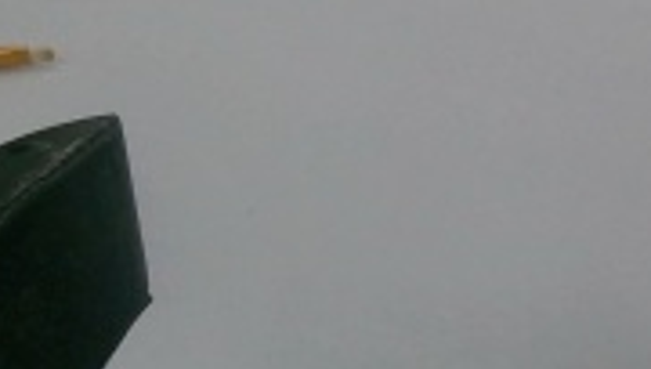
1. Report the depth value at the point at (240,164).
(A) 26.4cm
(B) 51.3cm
A
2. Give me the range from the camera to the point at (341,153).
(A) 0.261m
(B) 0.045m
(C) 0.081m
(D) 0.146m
A
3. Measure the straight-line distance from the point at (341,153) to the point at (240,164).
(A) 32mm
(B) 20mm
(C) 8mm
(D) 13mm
A
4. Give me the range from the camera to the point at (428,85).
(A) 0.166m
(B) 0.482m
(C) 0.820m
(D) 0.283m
D
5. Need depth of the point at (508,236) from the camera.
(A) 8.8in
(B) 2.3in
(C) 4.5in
A
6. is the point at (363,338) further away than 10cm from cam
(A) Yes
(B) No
A
